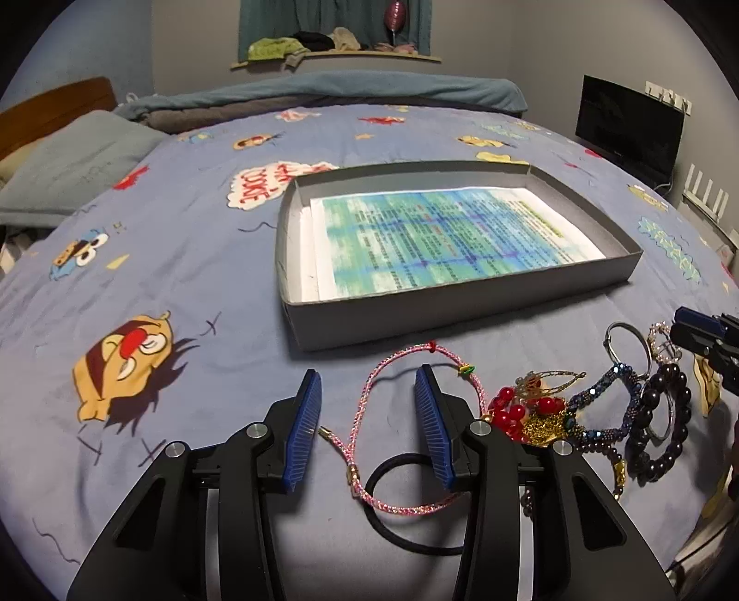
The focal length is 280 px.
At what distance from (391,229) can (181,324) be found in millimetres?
181

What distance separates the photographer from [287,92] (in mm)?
810

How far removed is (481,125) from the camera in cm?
66.5

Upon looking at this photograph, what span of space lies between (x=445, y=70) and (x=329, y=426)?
102.11 inches

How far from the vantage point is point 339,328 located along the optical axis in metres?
0.139

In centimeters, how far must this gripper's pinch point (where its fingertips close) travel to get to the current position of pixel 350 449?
3.5

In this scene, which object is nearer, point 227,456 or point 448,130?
point 227,456

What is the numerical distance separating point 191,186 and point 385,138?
0.360 meters

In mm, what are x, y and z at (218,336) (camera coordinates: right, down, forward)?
(-93, 19, 157)

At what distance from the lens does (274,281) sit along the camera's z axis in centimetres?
19.1

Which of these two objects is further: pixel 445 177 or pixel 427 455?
pixel 445 177

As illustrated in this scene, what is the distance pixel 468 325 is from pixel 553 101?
7.376ft

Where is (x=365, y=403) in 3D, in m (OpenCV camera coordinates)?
(-0.002, 0.045, 0.126)

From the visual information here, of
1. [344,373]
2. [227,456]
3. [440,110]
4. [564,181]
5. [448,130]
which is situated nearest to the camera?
[227,456]

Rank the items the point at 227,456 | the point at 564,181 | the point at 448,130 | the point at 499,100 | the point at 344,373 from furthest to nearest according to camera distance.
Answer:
the point at 499,100 > the point at 448,130 > the point at 564,181 > the point at 344,373 > the point at 227,456

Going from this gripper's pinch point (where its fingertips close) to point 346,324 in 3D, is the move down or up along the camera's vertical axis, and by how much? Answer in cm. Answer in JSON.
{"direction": "up", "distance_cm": 2.5}

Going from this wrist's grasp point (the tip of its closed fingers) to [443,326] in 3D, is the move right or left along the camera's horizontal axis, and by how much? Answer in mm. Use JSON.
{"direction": "right", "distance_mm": 42}

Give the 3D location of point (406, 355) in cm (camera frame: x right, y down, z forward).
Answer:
(1.9, 2.6, 14.5)

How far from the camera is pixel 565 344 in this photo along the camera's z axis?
0.476ft

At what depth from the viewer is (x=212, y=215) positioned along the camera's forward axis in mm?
267

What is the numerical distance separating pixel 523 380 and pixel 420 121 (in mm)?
739

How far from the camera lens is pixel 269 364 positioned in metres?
0.144

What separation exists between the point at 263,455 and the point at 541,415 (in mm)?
126

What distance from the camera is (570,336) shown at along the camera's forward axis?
0.149 meters

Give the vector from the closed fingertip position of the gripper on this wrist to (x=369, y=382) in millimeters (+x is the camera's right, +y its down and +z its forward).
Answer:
(0, 2, 2)

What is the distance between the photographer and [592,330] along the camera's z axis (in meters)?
0.150
